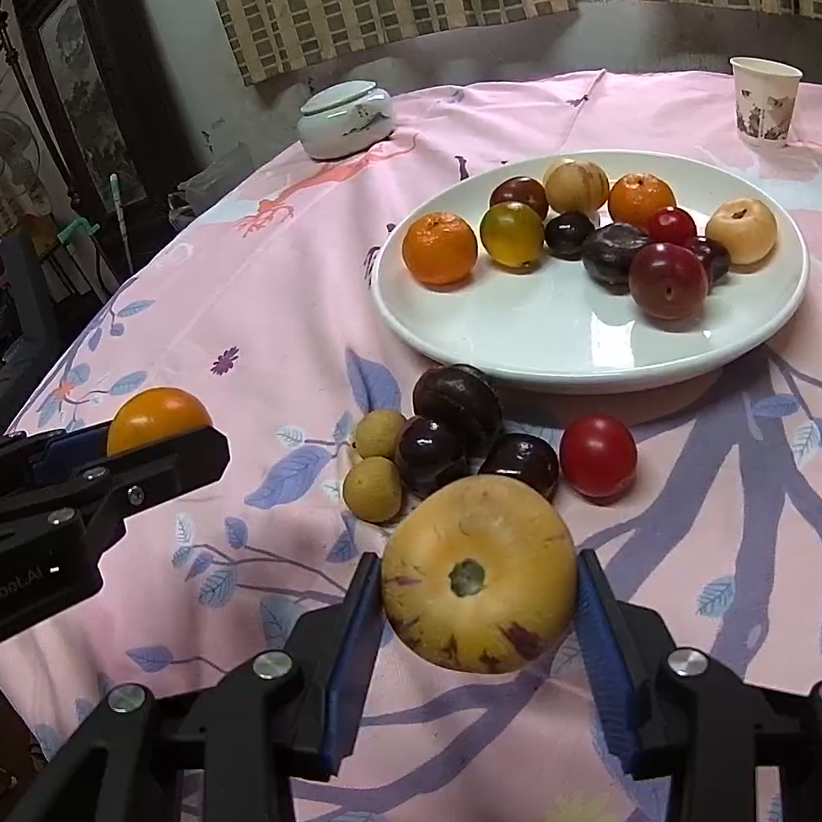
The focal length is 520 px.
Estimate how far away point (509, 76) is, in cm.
104.1
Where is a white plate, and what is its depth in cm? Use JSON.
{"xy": [538, 330], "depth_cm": 27.0}
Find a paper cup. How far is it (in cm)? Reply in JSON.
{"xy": [767, 87], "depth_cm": 34.1}
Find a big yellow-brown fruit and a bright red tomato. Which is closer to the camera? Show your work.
Big yellow-brown fruit: pixel (477, 566), depth ≈ 10.6 cm
Bright red tomato: pixel (599, 456), depth ≈ 19.1 cm
Comparison: 10.6 < 19.1
Closer to the camera: big yellow-brown fruit
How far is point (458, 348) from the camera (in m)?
0.27
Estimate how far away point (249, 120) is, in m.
1.28
